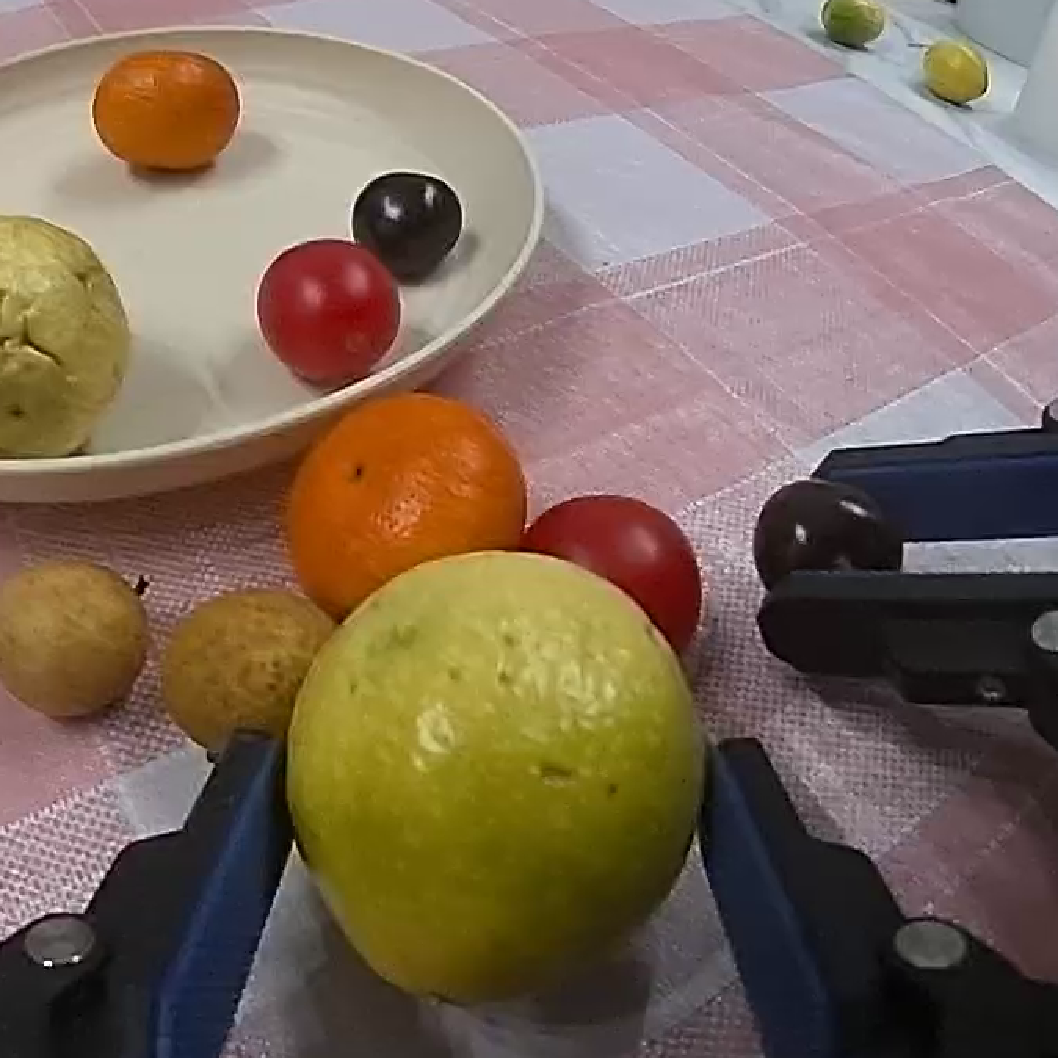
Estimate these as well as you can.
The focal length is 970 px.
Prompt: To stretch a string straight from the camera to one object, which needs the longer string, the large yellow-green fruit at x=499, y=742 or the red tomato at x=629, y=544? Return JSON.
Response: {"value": "the red tomato"}

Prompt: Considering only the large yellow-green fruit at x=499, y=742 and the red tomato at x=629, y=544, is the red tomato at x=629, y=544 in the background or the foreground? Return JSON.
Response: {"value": "the background"}

